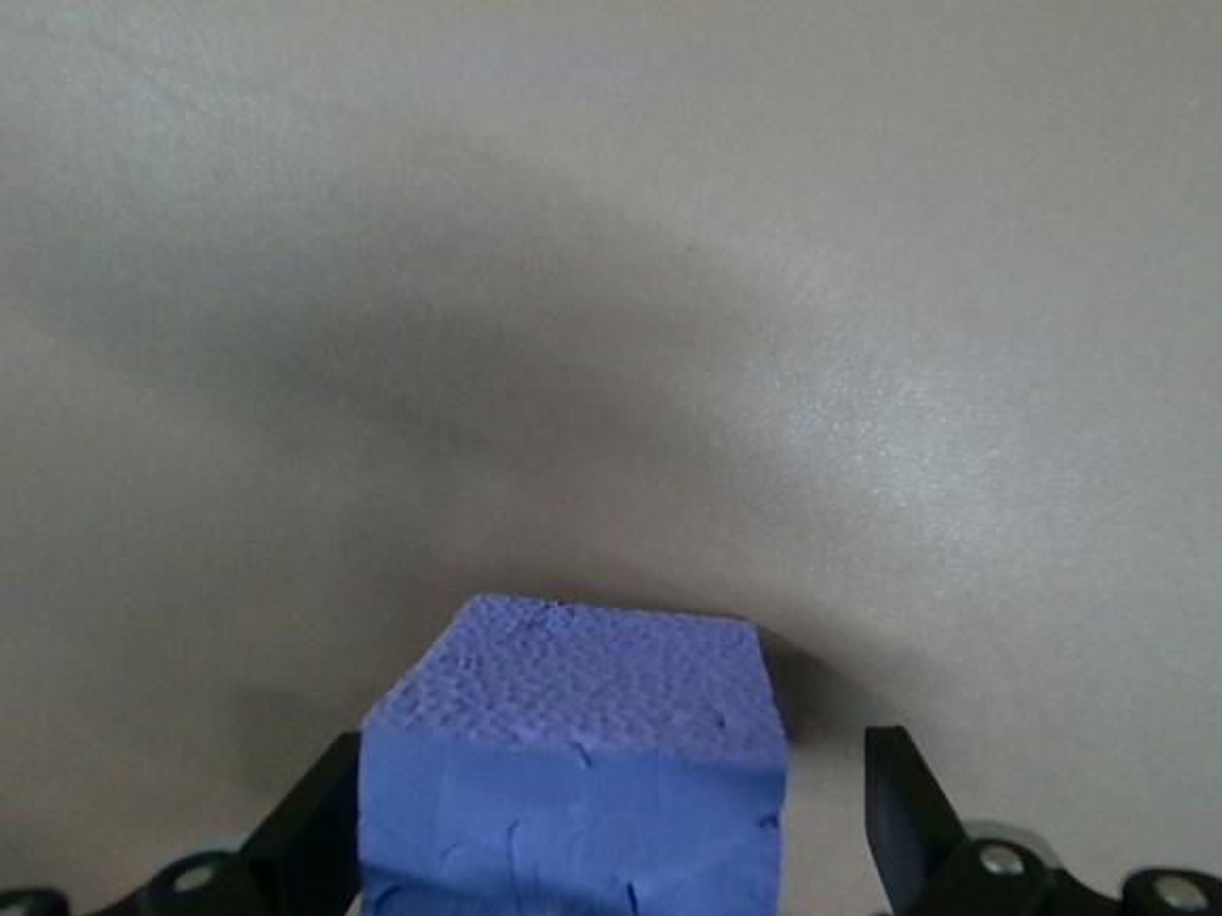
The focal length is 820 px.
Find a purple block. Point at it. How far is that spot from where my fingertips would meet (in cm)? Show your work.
Where the fingertips would meet: pixel (626, 739), depth ≈ 16.4 cm
Purple block: pixel (575, 771), depth ≈ 10.6 cm
Forward = object depth - fingertip depth = 10.6 - 16.4 = -5.8 cm
Right of the fingertips ≈ -0.3 cm
Down from the fingertips ≈ -1.7 cm
Total distance = √(forward² + right² + down²) = √((-5.8)² + (-0.3)² + (-1.7)²) = 6.1 cm
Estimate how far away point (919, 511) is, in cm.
16.5
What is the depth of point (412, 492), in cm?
16.5
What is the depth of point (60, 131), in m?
0.159
